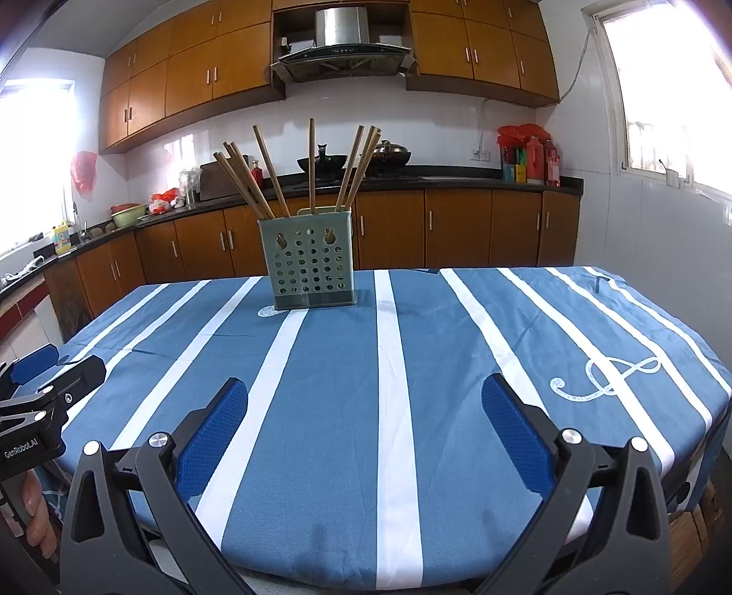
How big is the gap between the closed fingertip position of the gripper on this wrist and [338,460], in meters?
0.11

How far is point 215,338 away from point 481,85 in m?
2.07

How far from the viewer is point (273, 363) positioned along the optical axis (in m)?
0.30

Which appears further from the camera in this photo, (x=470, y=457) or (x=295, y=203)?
(x=295, y=203)

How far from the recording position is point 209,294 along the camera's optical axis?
1.629 ft

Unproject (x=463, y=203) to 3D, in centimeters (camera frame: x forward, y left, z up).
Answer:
(146.6, -54.6, 52.5)

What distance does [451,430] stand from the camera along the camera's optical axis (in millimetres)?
207

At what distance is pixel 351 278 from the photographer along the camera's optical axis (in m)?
0.41

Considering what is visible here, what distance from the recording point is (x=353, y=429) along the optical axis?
8.57 inches

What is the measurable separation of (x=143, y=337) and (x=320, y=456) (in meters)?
0.37

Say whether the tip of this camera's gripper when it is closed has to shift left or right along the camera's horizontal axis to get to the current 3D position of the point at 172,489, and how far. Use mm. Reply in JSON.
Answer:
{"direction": "left", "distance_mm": 48}

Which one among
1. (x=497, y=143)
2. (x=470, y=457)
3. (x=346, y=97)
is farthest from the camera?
(x=497, y=143)

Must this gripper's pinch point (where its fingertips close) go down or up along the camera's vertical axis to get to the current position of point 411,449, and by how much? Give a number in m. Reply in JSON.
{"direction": "down", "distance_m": 0.081}

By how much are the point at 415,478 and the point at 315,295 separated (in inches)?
12.02

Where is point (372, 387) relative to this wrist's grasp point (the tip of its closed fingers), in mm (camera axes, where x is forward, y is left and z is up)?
(135, -5, -51)

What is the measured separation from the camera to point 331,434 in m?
0.21

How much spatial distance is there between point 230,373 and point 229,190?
1.96 m

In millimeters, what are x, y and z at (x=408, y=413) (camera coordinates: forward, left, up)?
(230, -37, -101)

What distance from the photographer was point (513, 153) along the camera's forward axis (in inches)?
67.72

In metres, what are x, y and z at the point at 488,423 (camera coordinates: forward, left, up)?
(0.207, -0.104, -0.107)

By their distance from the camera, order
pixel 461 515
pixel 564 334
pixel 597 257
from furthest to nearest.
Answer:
pixel 597 257
pixel 564 334
pixel 461 515

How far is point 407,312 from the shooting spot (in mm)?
400

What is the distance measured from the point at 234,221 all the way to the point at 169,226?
0.48 meters

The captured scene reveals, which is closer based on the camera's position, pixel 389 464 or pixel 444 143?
pixel 389 464

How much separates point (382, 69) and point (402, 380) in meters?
2.05

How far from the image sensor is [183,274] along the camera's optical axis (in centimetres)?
155.0

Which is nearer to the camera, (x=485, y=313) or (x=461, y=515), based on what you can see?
(x=461, y=515)
